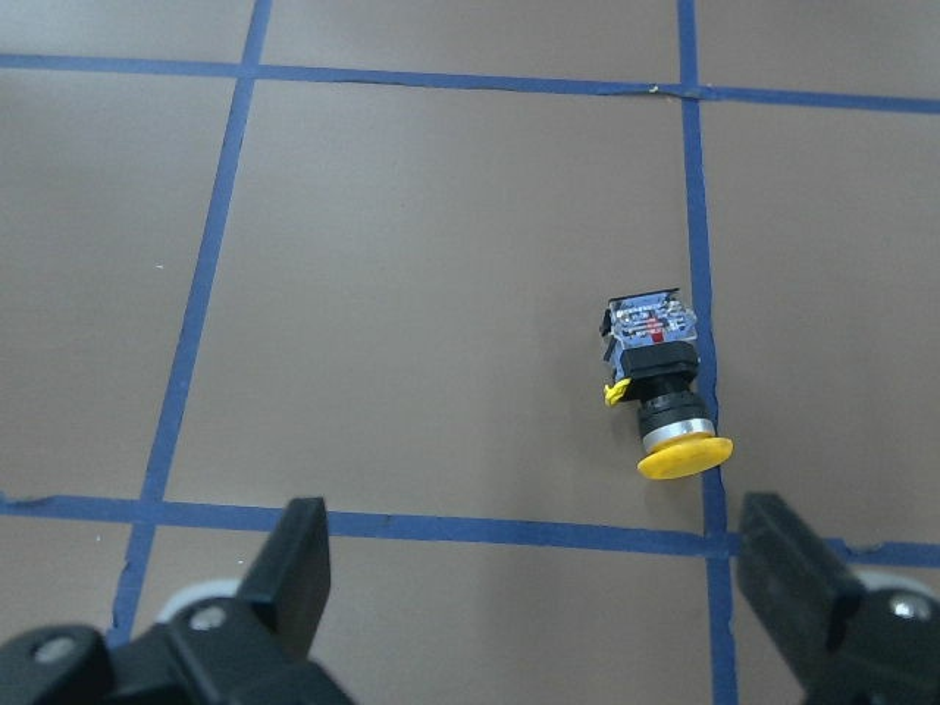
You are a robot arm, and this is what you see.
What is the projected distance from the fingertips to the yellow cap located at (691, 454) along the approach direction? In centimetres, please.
10.8

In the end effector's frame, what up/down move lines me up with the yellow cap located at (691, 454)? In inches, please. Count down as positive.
1.0

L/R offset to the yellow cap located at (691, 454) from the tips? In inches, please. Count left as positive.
-2.7

